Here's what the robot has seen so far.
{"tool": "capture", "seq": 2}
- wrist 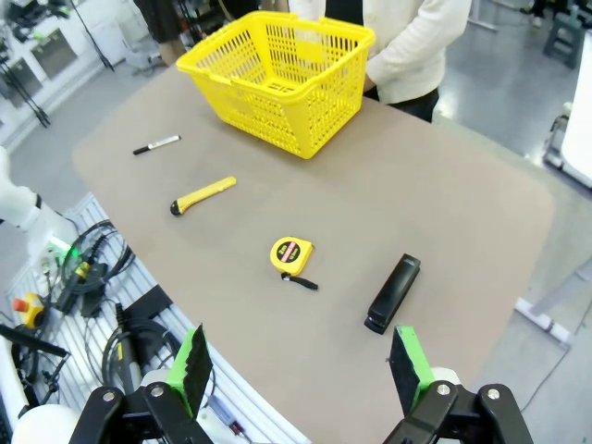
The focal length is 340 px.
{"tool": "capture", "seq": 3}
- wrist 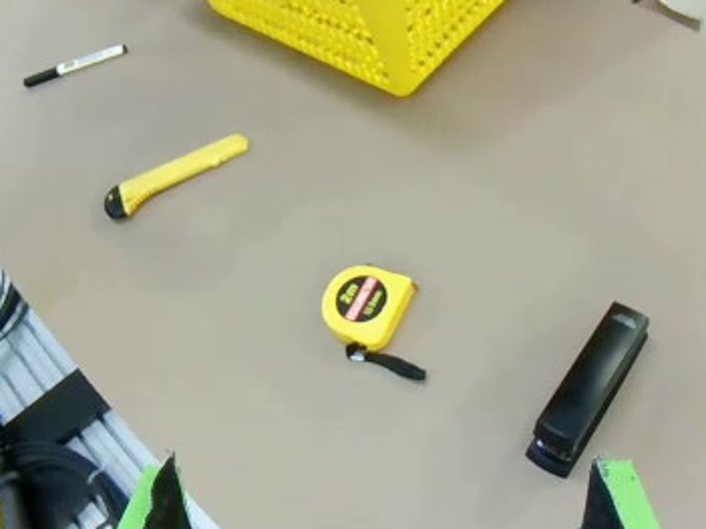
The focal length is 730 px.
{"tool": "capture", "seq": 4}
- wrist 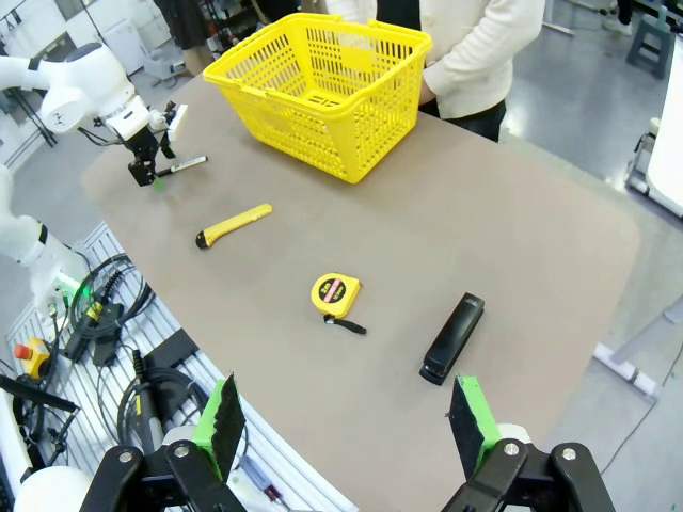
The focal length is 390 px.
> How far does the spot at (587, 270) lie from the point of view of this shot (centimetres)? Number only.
48.9
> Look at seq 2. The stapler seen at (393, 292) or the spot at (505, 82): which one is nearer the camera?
stapler seen at (393, 292)
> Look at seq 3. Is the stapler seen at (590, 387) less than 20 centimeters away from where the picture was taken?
no
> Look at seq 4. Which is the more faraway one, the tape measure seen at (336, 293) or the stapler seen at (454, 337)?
tape measure
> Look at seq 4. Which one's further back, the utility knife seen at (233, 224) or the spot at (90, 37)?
spot at (90, 37)
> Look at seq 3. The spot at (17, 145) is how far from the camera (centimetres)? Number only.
74.8
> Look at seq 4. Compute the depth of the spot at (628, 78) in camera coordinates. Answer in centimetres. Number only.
201.6
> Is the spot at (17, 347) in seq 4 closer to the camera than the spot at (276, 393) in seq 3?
no
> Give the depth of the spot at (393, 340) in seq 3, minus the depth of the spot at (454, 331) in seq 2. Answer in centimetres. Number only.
9.8
